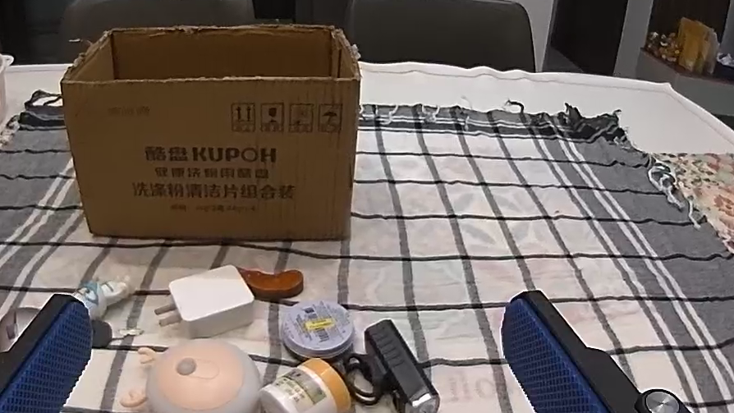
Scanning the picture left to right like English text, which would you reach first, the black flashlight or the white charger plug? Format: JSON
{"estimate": "the white charger plug"}
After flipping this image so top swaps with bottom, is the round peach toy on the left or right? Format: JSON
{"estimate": "left"}
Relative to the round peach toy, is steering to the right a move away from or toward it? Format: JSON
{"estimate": "away from"}
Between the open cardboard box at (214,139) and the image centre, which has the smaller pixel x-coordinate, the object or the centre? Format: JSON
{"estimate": "the object"}
